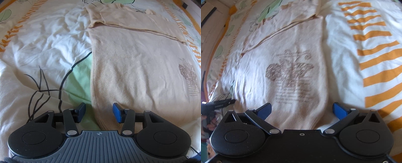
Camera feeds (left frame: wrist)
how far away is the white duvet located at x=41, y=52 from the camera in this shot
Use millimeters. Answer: About 185 millimeters
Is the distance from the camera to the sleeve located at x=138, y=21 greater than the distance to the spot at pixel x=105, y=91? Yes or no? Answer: Yes
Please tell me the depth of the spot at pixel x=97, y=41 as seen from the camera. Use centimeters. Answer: About 19.7 centimeters
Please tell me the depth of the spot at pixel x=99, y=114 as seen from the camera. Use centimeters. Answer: About 15.1 centimeters
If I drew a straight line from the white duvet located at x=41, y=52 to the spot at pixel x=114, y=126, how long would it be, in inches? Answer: About 8.8 inches
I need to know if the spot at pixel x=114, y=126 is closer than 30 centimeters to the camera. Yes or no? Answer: Yes
